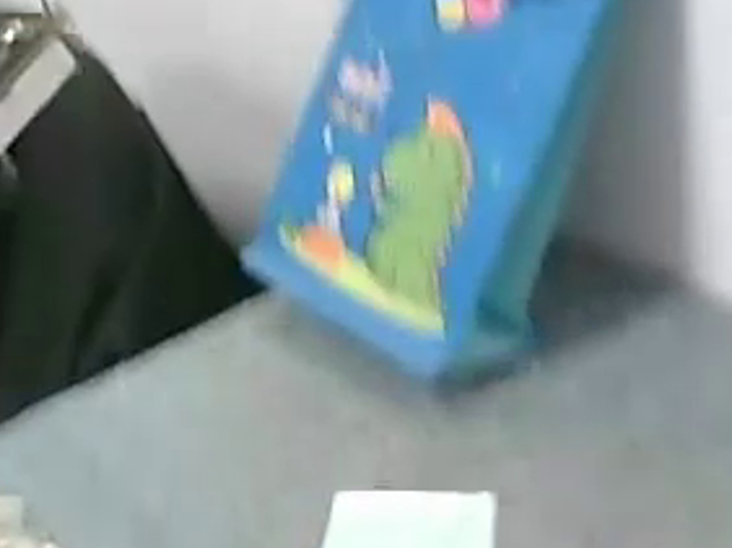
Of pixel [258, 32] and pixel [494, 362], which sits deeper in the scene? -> pixel [258, 32]
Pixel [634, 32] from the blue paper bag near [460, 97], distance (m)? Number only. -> 0.096
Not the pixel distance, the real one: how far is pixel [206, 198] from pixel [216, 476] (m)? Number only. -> 0.570
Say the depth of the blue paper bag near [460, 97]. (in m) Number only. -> 0.633
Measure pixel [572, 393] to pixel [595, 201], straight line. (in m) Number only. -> 0.158
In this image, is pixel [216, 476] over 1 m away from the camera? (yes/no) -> no
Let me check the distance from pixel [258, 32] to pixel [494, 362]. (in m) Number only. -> 0.401
